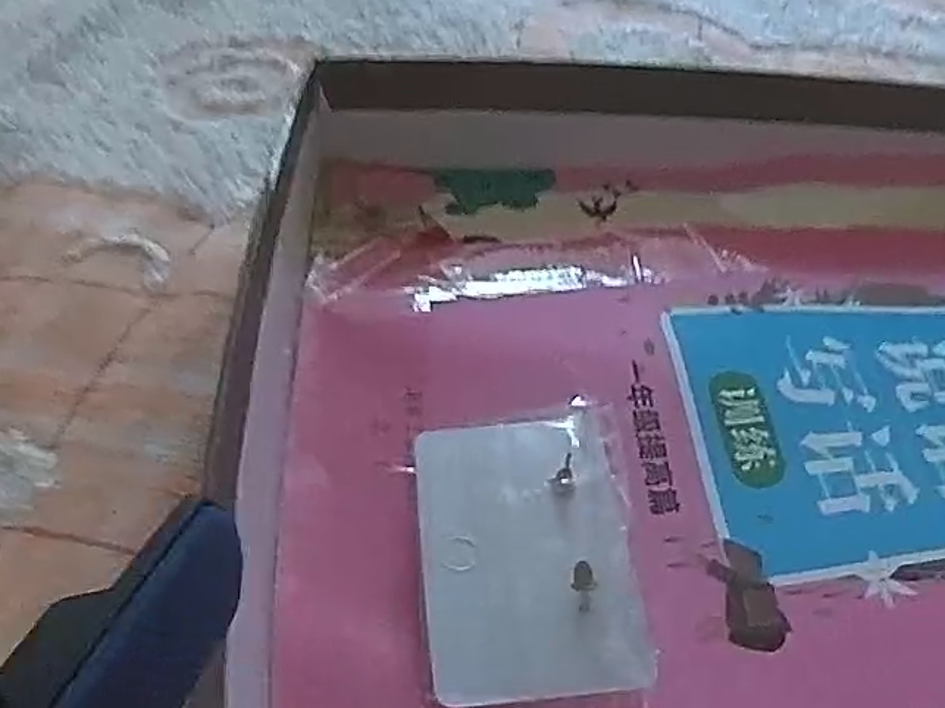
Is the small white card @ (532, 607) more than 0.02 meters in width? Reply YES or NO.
YES.
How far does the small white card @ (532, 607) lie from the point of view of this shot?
~156 millimeters.
